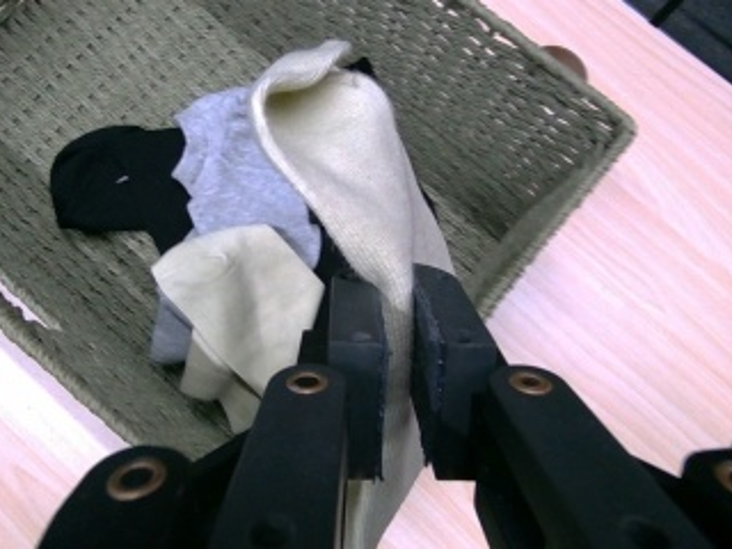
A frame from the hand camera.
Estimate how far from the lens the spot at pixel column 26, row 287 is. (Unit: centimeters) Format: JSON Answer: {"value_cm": 26.4}
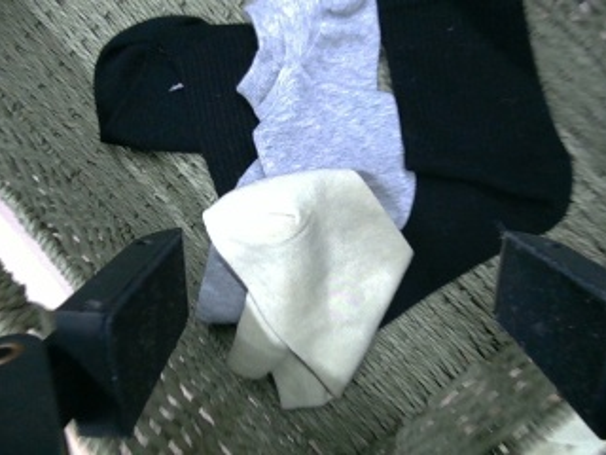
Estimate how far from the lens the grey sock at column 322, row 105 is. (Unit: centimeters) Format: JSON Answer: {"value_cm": 20.6}
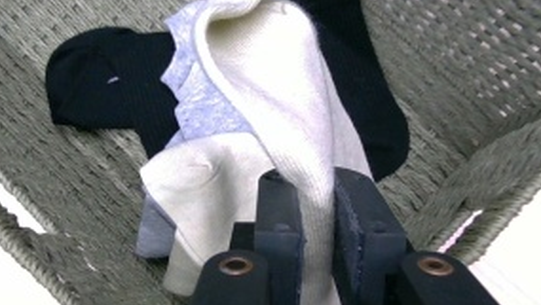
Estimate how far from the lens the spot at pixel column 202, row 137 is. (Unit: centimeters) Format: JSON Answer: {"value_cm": 26.1}
